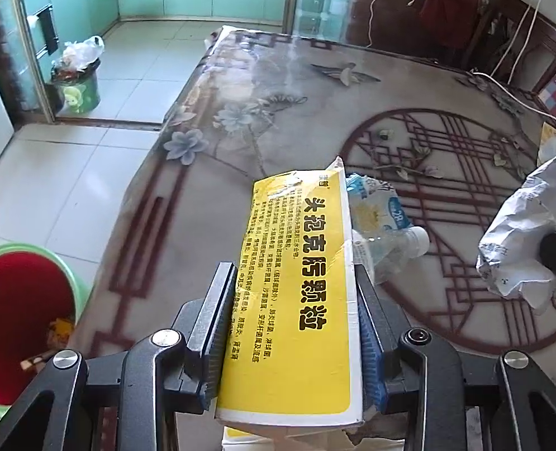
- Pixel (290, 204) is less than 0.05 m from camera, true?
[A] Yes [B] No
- [B] No
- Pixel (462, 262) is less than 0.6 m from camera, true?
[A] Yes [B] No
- [A] Yes
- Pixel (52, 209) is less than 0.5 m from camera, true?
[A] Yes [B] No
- [B] No
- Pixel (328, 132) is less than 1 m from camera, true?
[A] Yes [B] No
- [A] Yes
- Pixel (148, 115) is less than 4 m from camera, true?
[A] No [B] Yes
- [B] Yes
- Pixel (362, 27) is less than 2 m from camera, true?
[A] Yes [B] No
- [A] Yes
